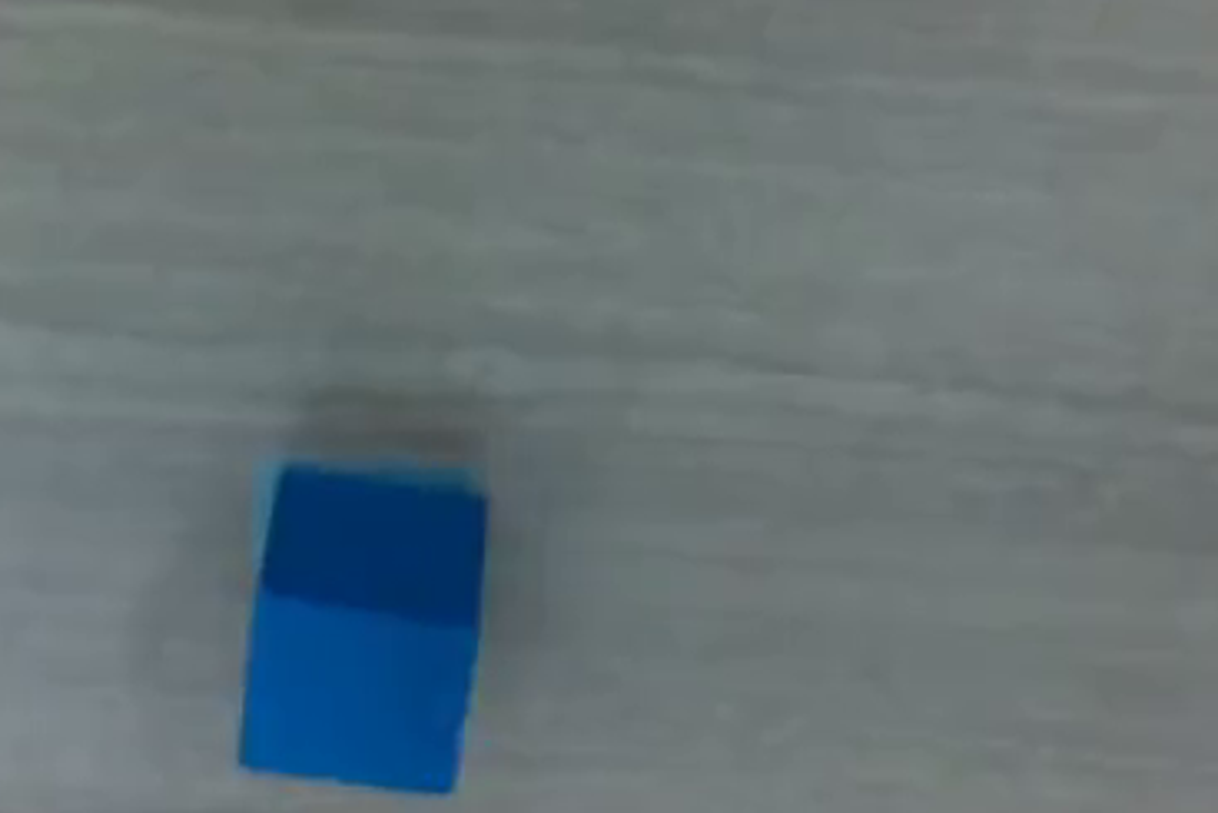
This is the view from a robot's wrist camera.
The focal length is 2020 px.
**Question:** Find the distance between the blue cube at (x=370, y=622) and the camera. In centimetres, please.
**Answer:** 22.3 centimetres.

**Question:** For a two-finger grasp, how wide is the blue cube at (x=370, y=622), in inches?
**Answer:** 1.0 inches.

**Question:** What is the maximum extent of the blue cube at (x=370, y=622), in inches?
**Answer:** 1.4 inches.

